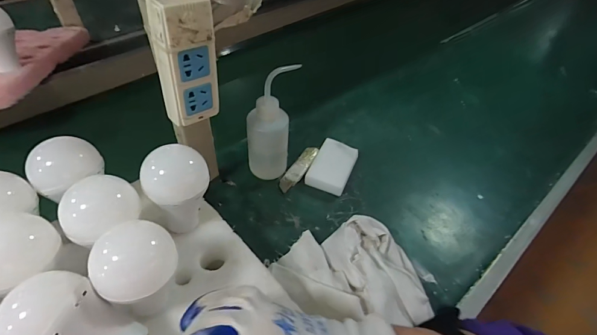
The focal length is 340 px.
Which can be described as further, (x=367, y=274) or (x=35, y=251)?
(x=367, y=274)

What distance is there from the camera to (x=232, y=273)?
0.349m

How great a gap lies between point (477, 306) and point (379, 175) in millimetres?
237

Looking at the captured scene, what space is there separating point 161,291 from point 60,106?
1.601 ft

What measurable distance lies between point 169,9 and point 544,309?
1.761 metres

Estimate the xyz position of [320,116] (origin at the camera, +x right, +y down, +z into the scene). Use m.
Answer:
(0.045, -0.105, 0.693)

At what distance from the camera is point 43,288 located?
0.825ft

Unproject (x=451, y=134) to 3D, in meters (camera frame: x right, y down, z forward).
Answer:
(0.306, -0.066, 0.670)

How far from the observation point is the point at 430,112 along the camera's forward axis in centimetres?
73.8

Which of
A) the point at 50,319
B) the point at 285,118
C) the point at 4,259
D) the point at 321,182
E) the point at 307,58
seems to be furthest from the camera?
the point at 307,58

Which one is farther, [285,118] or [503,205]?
[503,205]

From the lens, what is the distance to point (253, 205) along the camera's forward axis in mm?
512

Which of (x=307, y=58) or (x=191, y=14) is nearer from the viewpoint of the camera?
(x=191, y=14)

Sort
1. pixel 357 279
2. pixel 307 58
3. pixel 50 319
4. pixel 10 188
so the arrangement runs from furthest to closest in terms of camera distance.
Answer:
pixel 307 58 → pixel 357 279 → pixel 10 188 → pixel 50 319

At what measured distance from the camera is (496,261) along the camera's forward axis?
18.37 inches

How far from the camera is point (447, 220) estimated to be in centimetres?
52.0

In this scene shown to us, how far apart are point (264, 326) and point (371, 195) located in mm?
358

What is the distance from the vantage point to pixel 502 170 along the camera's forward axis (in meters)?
0.627

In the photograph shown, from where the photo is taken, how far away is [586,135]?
71.6 cm

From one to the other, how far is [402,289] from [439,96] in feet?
1.739

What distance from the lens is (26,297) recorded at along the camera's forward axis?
24.6 cm

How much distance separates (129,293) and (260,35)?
911mm

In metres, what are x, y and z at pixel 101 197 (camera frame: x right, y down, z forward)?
(-0.180, 0.028, 0.306)
